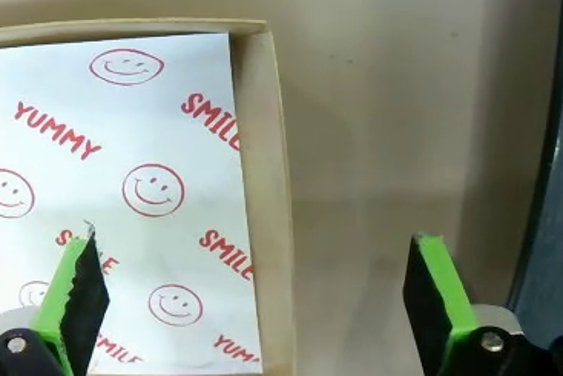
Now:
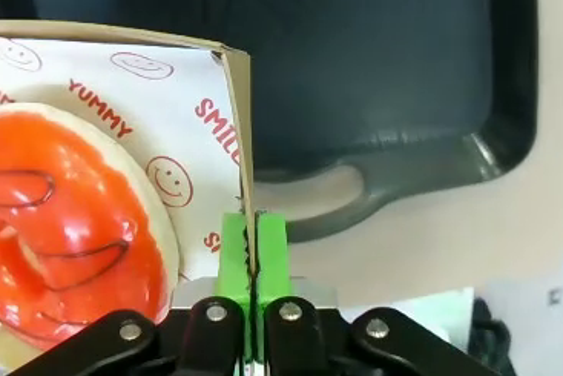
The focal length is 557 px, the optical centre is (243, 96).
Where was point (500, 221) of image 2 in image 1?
out of view
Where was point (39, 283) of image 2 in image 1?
out of view
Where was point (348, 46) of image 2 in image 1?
out of view
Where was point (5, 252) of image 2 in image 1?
out of view
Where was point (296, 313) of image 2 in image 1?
on the gripper
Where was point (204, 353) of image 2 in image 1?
on the gripper
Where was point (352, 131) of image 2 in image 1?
out of view
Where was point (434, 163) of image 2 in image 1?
out of view
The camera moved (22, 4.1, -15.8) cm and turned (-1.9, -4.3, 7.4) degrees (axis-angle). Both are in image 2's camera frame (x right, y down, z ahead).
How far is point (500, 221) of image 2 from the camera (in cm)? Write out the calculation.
In image 1: out of view, so can't triangulate
Estimated depth ~ 34.4 cm
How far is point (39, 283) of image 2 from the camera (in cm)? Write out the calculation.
In image 1: out of view, so can't triangulate
Estimated depth ~ 16.6 cm
